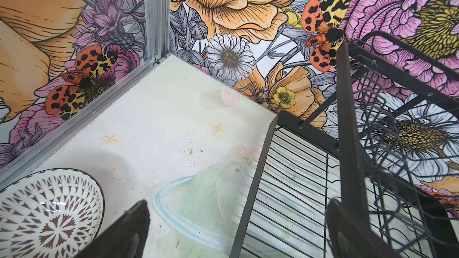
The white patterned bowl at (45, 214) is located 11.3in from the end effector's fingertips.
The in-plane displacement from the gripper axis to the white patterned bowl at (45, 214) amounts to 9.5in to the left and 5.0in down.
